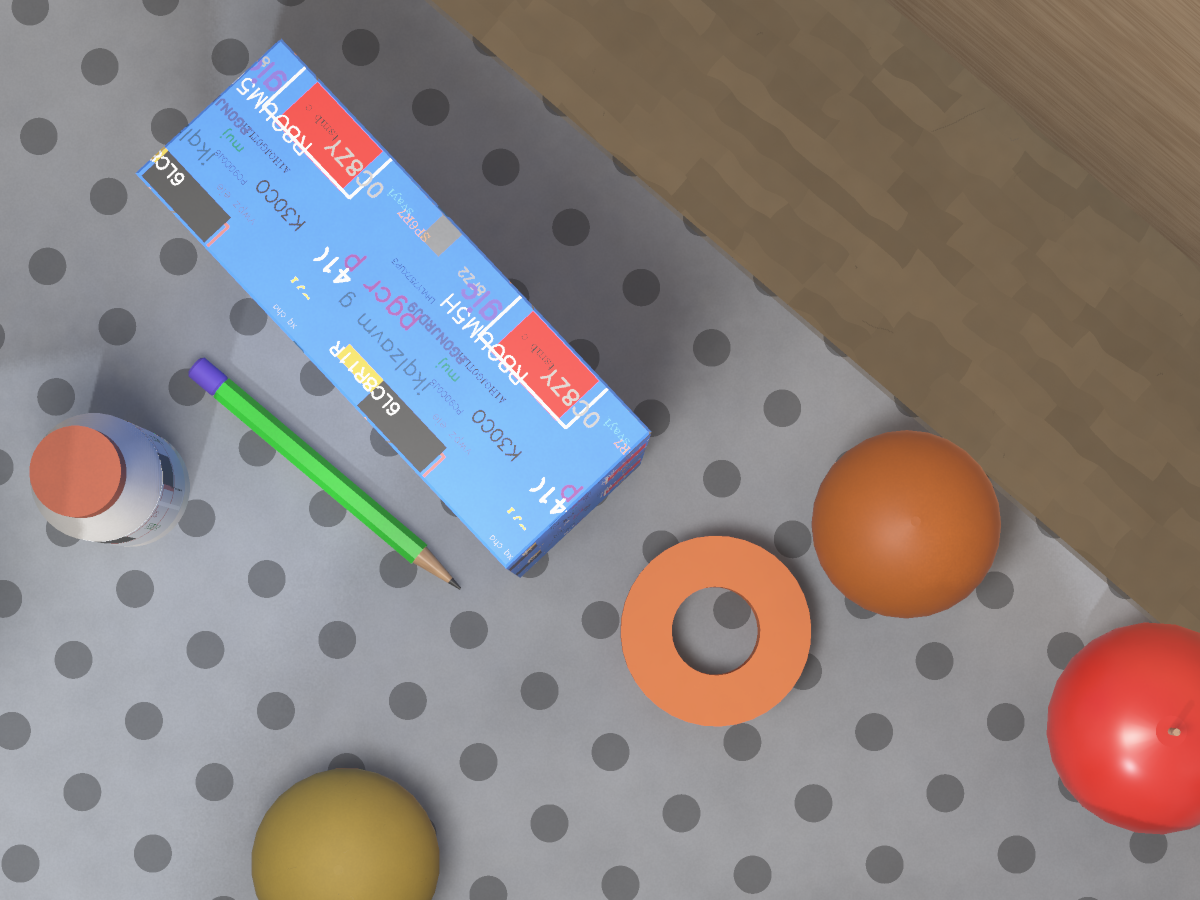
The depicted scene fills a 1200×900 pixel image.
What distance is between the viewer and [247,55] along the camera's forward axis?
116.8 cm

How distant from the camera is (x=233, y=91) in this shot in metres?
0.962

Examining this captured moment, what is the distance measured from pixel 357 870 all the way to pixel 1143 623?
291mm

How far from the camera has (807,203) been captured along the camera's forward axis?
1.832 meters

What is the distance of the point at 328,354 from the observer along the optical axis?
3.142ft

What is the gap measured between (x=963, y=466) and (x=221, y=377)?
0.892 ft

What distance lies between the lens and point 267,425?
1152 millimetres

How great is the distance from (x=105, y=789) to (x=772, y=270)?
0.767 m

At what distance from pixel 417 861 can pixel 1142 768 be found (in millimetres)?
253

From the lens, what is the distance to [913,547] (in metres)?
1.093

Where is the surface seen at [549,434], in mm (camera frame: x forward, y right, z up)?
(957, -15, 5)

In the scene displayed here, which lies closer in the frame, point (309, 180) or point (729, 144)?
point (309, 180)

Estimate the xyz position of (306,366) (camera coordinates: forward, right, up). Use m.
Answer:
(1.162, -0.108, 0.031)

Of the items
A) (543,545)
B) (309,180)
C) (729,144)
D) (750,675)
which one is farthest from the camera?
(729,144)

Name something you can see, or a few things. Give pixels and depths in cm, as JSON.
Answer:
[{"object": "box", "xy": [398, 308], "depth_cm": 95.8}, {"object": "bottle", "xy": [108, 481], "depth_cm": 103.3}]

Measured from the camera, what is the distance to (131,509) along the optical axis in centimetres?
106.2

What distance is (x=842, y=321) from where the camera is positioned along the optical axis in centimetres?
182.8

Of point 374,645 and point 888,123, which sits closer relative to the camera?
point 374,645
